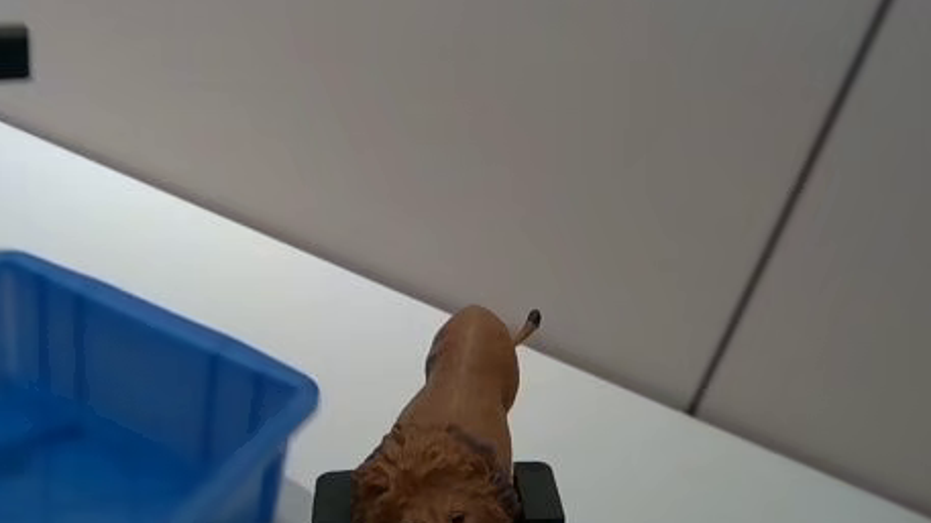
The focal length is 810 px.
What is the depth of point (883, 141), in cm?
41.4
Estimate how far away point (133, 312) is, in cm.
36.6
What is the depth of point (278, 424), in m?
0.322
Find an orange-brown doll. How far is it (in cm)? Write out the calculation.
Location: (436, 505)
Opposite edges: (360, 467), (512, 485)
Size in the image = √((512 - 360)² + (485 - 467)²) = 153 px
Actual size ≈ 3.0 cm
Distance from the camera = focal length × actual size / size in the image = 810 × 3.0 / 153 = 15.9 cm
